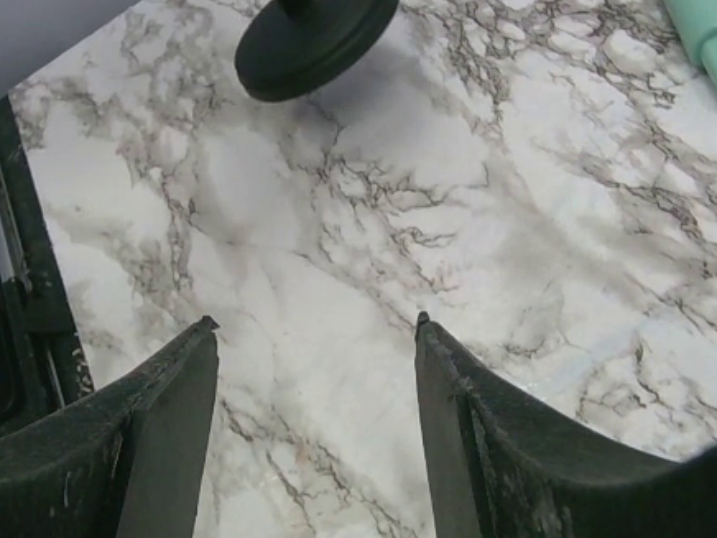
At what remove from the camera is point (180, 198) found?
43.1cm

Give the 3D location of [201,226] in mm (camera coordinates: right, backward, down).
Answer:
(-101, -411, -28)

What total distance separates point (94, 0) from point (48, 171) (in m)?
0.216

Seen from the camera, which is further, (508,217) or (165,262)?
(165,262)

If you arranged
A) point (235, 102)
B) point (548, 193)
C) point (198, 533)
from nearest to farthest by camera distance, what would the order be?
1. point (198, 533)
2. point (548, 193)
3. point (235, 102)

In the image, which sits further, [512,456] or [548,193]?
[548,193]

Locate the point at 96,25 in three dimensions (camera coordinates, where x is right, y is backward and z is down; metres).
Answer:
(-0.261, -0.626, -0.242)

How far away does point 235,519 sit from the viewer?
0.305m

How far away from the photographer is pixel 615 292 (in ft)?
0.990

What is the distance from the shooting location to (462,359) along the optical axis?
0.391 ft

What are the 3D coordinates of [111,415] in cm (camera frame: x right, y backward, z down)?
(-3.6, -9.2, 2.1)

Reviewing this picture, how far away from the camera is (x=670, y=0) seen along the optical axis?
35.5 centimetres

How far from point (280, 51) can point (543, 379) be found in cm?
24.2

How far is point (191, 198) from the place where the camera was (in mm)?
428

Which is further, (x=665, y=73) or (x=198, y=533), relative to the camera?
(x=665, y=73)

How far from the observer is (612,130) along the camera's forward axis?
348 millimetres

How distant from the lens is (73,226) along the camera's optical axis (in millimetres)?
454

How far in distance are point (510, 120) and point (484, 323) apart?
129 mm

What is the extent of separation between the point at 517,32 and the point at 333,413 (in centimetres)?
26.5

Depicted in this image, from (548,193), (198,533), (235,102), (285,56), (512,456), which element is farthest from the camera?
(235,102)

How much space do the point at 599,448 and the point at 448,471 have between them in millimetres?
28

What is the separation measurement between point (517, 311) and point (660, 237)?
0.076 m

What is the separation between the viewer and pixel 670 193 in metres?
0.318
